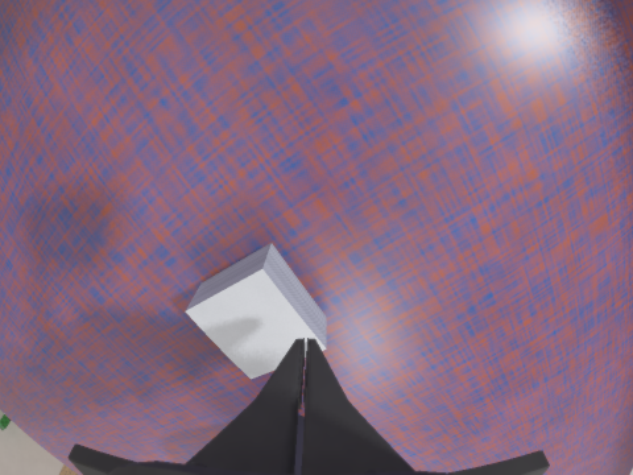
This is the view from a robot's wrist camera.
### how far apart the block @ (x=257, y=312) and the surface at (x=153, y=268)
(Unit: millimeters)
72 millimeters.

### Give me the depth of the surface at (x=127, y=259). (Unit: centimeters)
17.3 centimeters.

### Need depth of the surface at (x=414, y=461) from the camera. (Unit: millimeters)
257 millimeters.

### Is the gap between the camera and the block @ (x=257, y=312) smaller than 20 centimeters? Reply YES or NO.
YES.

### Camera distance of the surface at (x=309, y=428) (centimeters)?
7.9 centimeters.

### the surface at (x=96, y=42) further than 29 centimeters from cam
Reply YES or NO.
NO.

